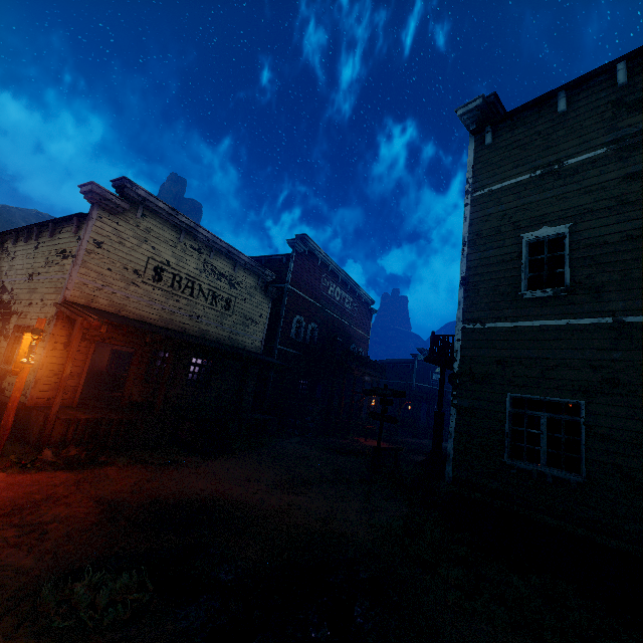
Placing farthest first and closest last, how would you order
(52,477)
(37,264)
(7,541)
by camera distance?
1. (37,264)
2. (52,477)
3. (7,541)

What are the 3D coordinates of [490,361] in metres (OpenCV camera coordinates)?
(4.19, 0.98, 7.96)

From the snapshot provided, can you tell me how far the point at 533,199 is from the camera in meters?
8.18

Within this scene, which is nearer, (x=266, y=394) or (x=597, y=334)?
(x=597, y=334)

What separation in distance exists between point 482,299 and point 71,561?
9498 millimetres

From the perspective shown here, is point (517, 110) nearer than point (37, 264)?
Yes

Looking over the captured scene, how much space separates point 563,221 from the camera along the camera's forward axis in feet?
24.8

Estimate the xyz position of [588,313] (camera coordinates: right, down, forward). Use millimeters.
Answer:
(5623, -159, 6777)

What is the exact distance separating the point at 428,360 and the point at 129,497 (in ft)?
36.6

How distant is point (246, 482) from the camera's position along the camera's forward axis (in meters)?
8.80

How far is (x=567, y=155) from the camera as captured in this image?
7863mm

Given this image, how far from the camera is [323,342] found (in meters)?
25.4

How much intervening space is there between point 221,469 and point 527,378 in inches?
339

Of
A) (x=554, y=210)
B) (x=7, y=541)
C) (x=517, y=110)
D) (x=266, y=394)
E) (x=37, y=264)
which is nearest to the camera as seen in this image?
(x=7, y=541)

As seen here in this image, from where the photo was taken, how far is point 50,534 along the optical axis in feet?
16.1

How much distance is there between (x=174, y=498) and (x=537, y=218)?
1075 centimetres

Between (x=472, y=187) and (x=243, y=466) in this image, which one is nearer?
(x=472, y=187)

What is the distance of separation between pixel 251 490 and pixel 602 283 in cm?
934

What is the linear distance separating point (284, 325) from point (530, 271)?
13.6 m

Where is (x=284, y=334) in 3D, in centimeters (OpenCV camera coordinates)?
(-237, 81, 2080)

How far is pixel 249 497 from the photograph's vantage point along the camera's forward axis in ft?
25.4

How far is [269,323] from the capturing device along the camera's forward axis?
20.8 metres

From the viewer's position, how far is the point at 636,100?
7.11 metres
